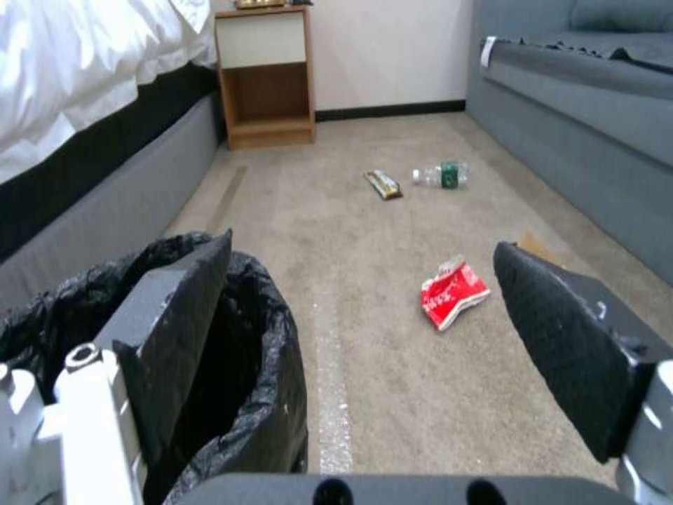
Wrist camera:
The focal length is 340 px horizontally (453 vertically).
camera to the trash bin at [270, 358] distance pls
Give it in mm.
252 mm
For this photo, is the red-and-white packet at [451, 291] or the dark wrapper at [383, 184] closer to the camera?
the red-and-white packet
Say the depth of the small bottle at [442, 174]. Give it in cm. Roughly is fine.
114 cm
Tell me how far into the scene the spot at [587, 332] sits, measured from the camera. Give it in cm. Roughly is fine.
9 cm
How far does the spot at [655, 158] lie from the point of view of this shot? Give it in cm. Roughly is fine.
73 cm
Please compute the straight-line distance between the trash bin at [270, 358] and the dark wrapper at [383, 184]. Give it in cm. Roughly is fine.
96 cm
